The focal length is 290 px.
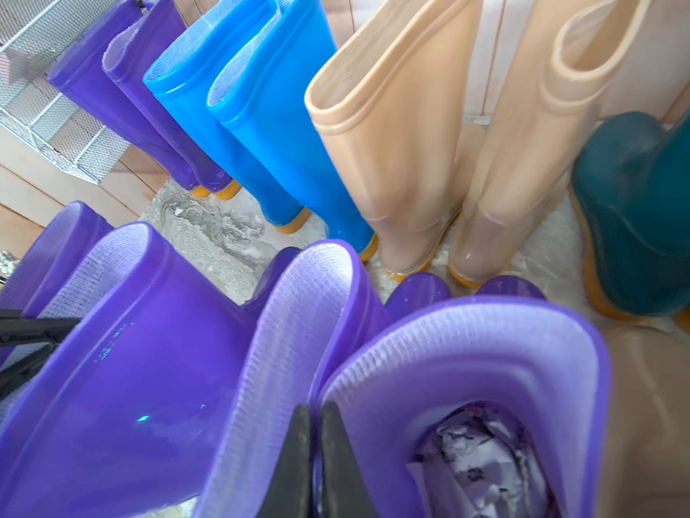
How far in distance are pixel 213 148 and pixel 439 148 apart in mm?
238

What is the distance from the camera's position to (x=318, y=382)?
9.1 centimetres

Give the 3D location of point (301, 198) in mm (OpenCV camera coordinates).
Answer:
(-46, -57, 289)

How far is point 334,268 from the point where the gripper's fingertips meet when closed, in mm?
51

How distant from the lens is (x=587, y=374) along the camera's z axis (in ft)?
0.27

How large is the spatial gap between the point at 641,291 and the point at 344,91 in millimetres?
307

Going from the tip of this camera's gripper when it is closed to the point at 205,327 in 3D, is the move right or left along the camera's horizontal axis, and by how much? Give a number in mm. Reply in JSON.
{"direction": "left", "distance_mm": 77}

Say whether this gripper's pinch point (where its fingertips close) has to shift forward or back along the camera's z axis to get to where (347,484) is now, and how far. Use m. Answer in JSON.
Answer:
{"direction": "back", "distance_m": 0.032}

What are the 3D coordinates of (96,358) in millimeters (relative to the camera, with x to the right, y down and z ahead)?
(-117, 44, 126)

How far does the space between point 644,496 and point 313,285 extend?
1.109 ft

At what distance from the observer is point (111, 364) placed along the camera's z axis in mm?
131

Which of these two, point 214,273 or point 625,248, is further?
point 214,273

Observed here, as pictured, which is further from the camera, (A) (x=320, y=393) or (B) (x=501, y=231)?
(B) (x=501, y=231)

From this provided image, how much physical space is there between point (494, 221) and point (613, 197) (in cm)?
17.2

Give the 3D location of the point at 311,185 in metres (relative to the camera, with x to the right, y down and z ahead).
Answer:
(-0.034, -0.067, 0.277)

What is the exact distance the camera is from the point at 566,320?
0.282 ft

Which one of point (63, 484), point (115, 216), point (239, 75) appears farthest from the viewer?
point (115, 216)

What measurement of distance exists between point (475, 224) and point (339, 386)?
0.22 metres

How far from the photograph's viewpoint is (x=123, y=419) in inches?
5.53

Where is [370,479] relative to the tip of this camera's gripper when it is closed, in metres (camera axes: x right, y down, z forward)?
(0.018, 0.029, 0.018)

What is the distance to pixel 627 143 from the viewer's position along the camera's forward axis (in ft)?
1.13

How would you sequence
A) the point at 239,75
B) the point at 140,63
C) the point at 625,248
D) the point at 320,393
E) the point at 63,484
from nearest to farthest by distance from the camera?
the point at 320,393 → the point at 63,484 → the point at 239,75 → the point at 625,248 → the point at 140,63

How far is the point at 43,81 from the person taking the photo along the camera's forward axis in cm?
40.9

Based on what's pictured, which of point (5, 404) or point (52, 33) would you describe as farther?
point (52, 33)

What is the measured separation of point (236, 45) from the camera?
0.26m

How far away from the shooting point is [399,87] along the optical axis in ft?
0.64

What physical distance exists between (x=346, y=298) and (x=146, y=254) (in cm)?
10.6
